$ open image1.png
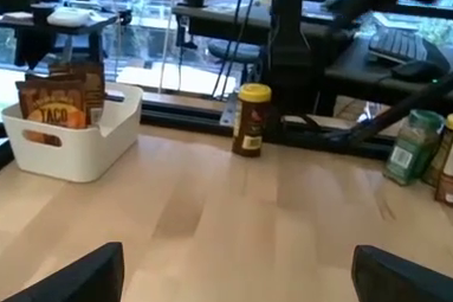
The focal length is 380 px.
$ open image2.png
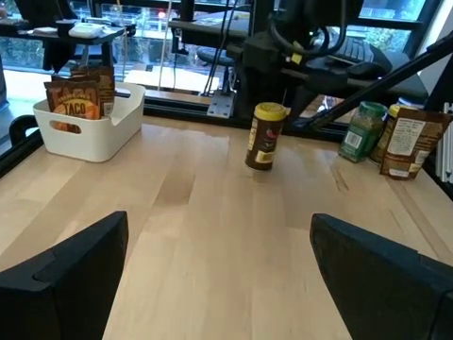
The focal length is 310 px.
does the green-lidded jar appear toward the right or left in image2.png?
Right
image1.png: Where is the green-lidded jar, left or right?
Right
